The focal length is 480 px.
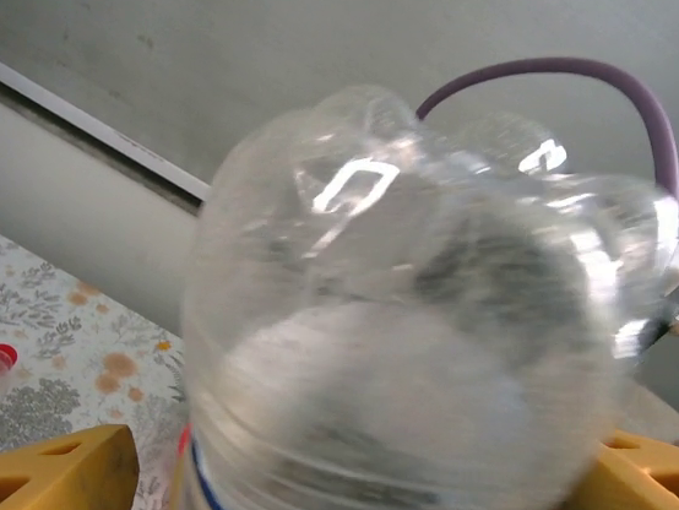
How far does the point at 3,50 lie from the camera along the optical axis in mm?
767

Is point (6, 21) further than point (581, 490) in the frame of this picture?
Yes

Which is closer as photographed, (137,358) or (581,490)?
(581,490)

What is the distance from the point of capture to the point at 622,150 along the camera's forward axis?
0.723m

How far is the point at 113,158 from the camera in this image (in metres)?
0.823

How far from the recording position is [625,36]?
679 mm

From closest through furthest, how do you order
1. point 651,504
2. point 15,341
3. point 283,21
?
point 651,504, point 15,341, point 283,21

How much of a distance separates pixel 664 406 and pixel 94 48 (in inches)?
43.65

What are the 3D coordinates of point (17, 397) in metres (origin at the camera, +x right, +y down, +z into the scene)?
(-0.368, 0.163, 0.533)

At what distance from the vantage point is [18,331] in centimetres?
61.1

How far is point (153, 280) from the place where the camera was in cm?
88.9

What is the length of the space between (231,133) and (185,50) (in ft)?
0.456

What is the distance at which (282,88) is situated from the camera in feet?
2.454

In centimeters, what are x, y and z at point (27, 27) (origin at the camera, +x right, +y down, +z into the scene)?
(-49.4, -36.0, 75.1)

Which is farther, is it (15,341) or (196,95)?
(196,95)

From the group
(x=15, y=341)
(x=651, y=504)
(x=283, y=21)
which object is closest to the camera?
(x=651, y=504)

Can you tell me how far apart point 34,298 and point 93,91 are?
1.137 ft

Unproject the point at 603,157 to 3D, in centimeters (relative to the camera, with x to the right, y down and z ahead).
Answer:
(39.4, -14.5, 72.9)

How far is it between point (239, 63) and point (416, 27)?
10.58 inches

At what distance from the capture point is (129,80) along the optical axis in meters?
0.764

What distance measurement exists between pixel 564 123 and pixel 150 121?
64.4 centimetres

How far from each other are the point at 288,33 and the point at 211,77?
0.138m

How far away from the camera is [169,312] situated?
0.903 m
